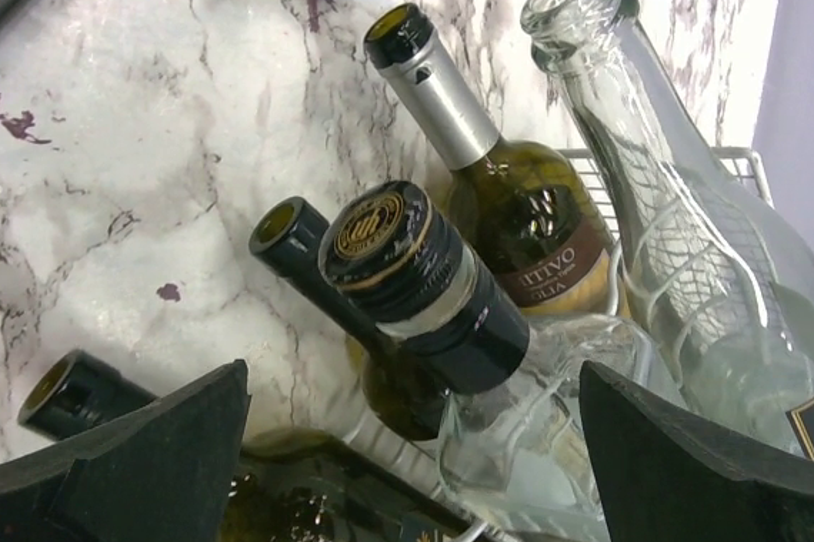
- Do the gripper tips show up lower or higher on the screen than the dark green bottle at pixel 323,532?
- higher
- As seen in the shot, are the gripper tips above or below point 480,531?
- above
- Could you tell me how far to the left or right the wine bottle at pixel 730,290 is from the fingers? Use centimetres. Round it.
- 12 cm right
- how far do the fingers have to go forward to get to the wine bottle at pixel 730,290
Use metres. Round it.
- 0.06 m
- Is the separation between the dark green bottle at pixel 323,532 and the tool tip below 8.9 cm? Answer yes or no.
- no
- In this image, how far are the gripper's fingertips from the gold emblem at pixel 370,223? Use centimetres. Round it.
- 5 cm
